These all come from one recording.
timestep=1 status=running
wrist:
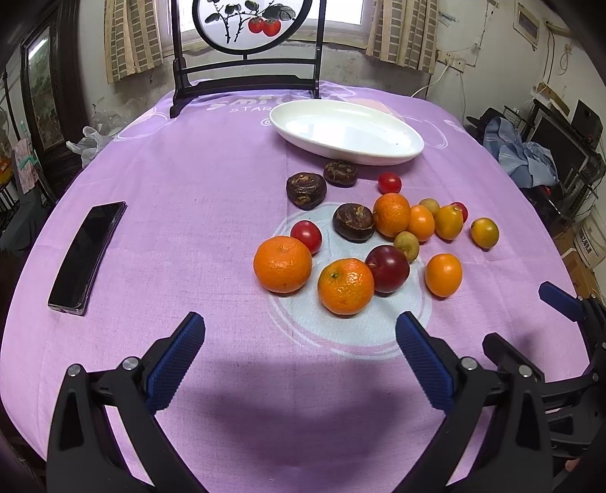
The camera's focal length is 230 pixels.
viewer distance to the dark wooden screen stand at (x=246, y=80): 45.1 centimeters
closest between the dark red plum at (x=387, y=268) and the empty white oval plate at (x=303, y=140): The dark red plum
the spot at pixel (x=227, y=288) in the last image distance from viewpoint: 18.8 centimeters
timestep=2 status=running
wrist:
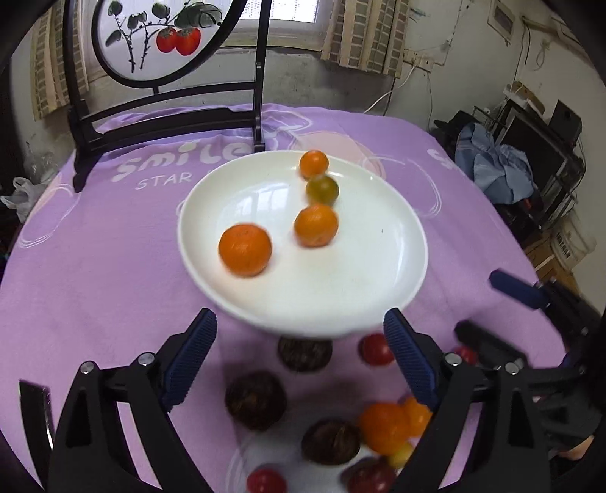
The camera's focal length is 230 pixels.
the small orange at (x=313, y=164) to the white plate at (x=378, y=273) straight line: 15.6 centimeters
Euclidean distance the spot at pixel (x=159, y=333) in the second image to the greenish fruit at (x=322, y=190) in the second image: 21.8 centimeters
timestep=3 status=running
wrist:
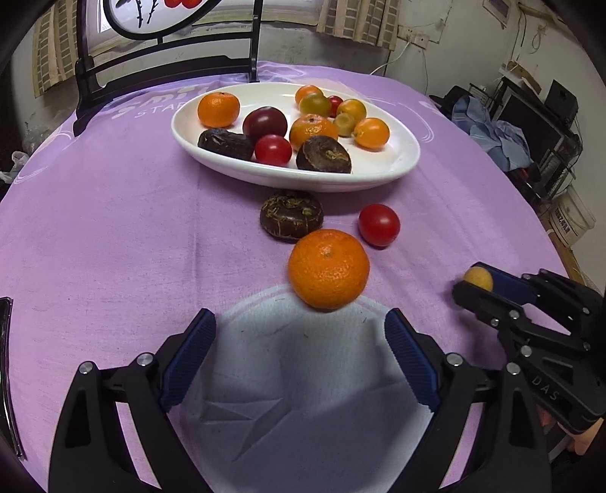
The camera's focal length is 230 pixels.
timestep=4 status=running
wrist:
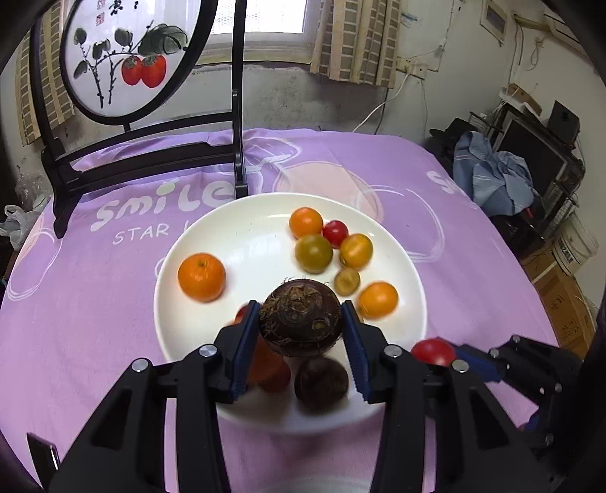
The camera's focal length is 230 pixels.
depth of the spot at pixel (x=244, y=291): 22.1 centimeters
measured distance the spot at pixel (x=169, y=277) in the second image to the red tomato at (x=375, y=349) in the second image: 19.7 centimeters
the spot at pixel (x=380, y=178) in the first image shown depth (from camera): 26.8 centimeters
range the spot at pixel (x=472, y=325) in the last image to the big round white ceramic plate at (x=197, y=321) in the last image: 30.6 centimeters
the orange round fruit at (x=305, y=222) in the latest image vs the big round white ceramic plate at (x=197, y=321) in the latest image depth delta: 6.1 centimeters
